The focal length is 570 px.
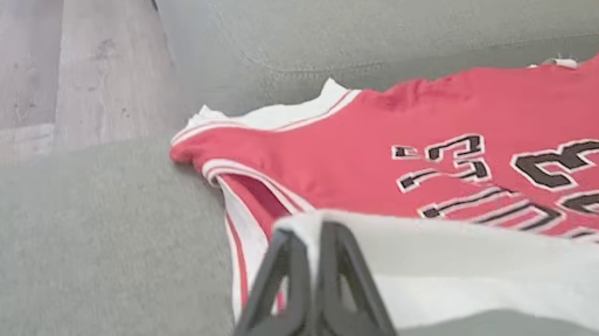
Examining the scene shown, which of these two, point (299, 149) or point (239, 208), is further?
point (299, 149)

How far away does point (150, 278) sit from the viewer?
0.28m

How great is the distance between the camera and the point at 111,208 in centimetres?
34.1

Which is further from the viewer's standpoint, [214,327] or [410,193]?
[410,193]

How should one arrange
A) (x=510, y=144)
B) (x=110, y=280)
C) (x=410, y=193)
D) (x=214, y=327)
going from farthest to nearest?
1. (x=510, y=144)
2. (x=410, y=193)
3. (x=110, y=280)
4. (x=214, y=327)

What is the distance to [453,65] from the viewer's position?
64.8 centimetres

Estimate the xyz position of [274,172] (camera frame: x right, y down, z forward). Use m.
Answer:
(-0.015, 0.003, 0.349)

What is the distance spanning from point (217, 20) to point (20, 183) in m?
0.43

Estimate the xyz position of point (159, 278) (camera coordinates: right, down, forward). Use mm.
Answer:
(-70, 55, 285)

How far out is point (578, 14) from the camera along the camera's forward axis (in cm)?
71.7

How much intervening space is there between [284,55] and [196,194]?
0.32m

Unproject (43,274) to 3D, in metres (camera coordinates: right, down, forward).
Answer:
(-0.131, 0.055, 0.291)

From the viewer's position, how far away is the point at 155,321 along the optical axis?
10.28 inches

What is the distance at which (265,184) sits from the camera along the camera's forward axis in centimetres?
32.2

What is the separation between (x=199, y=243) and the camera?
306 mm

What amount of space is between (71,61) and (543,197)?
4.496 feet

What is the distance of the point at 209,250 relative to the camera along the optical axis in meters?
0.30

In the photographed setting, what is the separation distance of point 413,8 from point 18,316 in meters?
0.57

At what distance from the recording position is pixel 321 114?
1.397ft

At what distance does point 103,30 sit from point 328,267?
1.68 m

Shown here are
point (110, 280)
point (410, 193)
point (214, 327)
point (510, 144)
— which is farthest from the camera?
point (510, 144)

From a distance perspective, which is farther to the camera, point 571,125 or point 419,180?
point 571,125

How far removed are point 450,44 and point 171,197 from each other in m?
0.43
